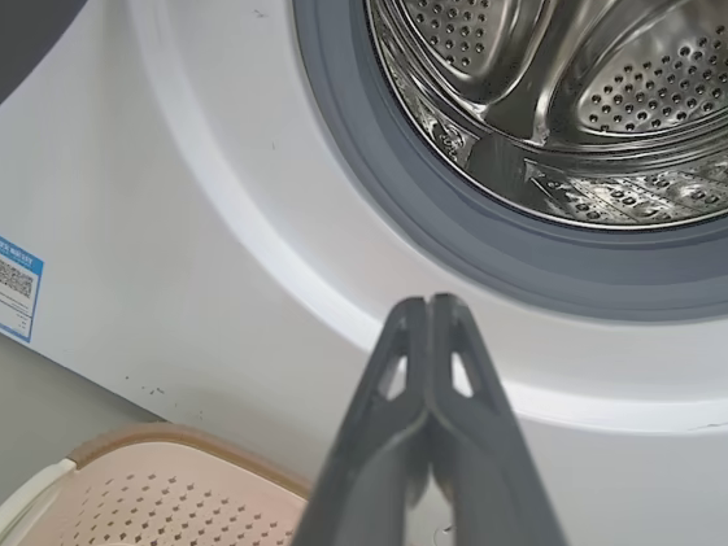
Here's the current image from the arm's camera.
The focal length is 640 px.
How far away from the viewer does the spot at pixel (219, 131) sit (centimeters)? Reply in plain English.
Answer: The range from the camera to the spot at pixel (219, 131) is 38.3 centimeters.
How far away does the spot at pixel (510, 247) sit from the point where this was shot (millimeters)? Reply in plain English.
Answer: Measured from the camera, the spot at pixel (510, 247) is 386 millimeters away.
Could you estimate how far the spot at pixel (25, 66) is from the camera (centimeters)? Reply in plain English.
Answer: Relative to the camera, the spot at pixel (25, 66) sits at a depth of 28.7 centimeters.
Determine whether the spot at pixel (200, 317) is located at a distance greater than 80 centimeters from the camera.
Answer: no
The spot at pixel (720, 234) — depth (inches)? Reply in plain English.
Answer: From the lens, the spot at pixel (720, 234) is about 14.7 inches away.
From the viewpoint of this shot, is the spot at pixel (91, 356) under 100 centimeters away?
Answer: yes
